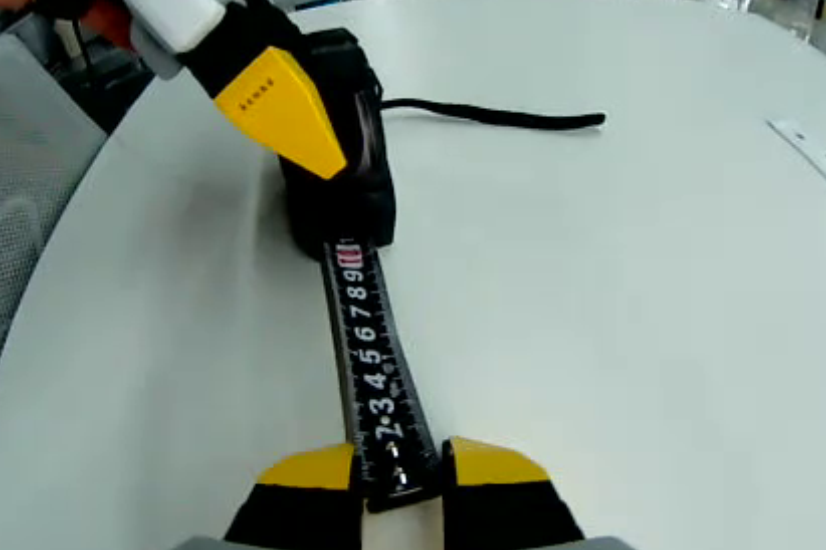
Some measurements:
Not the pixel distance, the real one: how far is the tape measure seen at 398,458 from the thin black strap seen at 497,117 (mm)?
215 mm
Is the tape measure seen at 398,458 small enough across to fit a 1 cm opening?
no
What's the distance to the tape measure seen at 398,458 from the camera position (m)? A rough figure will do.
0.11 m
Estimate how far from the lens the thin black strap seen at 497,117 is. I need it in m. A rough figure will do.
0.26 m
